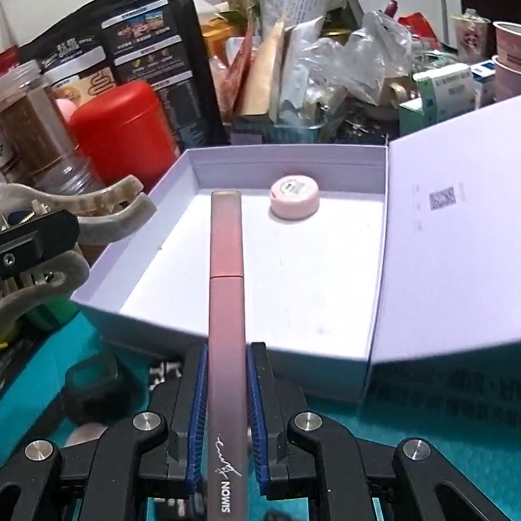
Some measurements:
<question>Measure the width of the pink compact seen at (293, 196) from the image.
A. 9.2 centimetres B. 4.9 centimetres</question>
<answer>B</answer>
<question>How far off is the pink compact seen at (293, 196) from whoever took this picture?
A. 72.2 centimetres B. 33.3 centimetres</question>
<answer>B</answer>
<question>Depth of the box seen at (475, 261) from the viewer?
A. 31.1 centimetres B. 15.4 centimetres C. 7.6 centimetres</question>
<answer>B</answer>
